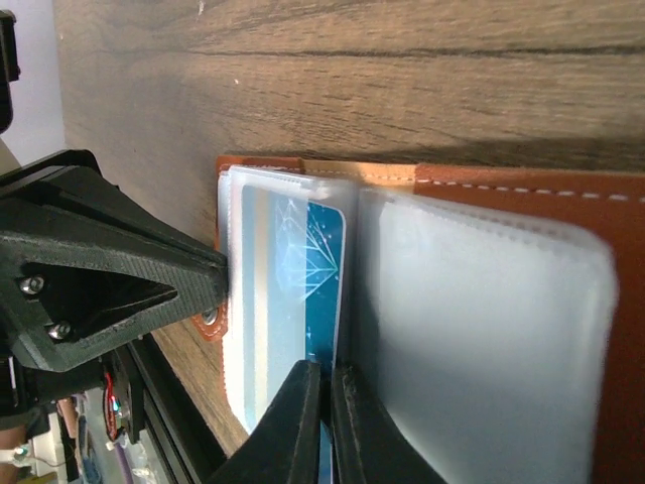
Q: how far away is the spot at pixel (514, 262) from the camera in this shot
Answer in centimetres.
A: That's 6.2 cm.
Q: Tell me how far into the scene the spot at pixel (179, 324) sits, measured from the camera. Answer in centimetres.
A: Approximately 22.3 cm.
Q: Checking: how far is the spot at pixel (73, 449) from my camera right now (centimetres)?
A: Approximately 112.1 cm.
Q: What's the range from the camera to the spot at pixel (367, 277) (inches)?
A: It's 3.6 in away.
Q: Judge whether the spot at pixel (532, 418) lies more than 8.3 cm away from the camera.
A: no
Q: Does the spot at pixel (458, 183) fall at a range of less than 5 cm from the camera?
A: no
